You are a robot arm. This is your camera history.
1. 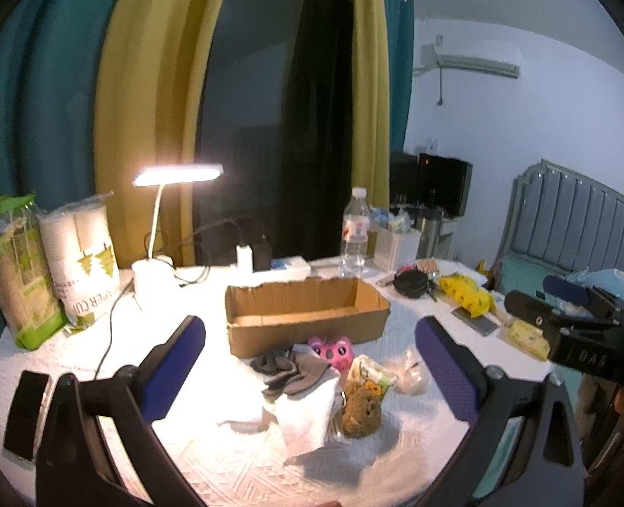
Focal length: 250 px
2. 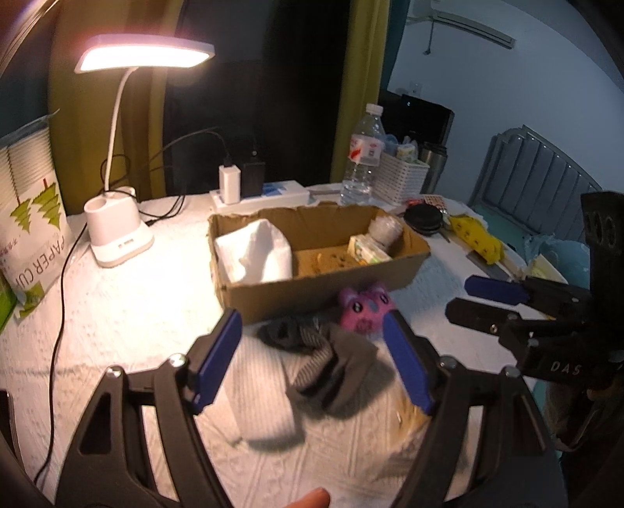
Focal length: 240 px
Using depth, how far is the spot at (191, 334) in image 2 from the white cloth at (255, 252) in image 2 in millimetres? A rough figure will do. The distance of the spot at (191, 334) in image 2 from the white cloth at (255, 252) in image 2 is about 118 millimeters.
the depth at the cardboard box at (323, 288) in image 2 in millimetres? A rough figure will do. Along the camera's viewing axis, the cardboard box at (323, 288) in image 2 is 231 millimeters out.
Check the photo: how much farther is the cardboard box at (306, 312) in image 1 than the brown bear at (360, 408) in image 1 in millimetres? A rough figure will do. The distance from the camera to the cardboard box at (306, 312) in image 1 minus the distance to the brown bear at (360, 408) in image 1 comes out to 233 millimeters.
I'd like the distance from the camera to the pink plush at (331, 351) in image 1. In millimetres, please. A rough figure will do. The range from the camera to the pink plush at (331, 351) in image 1 is 345 millimeters.
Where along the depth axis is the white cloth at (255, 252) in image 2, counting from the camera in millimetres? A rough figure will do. From where the picture was taken, the white cloth at (255, 252) in image 2 is about 274 millimeters away.
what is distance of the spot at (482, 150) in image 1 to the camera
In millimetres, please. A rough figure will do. The camera is separated from the spot at (482, 150) in image 1 by 1691 millimeters.
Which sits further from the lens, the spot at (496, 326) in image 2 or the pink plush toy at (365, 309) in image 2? Of the pink plush toy at (365, 309) in image 2 and the spot at (496, 326) in image 2, the one sitting further away is the pink plush toy at (365, 309) in image 2.
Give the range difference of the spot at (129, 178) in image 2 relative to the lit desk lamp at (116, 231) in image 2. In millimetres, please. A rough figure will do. The distance from the camera to the spot at (129, 178) in image 2 exceeds that to the lit desk lamp at (116, 231) in image 2 by 152 millimeters.
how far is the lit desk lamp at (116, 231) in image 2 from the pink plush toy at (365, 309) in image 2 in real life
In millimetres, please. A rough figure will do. The distance of the pink plush toy at (365, 309) in image 2 from the lit desk lamp at (116, 231) in image 2 is about 359 millimeters.
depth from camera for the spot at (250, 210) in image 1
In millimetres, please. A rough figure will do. The spot at (250, 210) in image 1 lies at roughly 1023 millimeters from the camera.
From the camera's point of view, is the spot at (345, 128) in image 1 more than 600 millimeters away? yes
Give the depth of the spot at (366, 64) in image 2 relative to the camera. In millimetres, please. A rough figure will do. The camera depth at the spot at (366, 64) in image 2 is 787 millimeters.
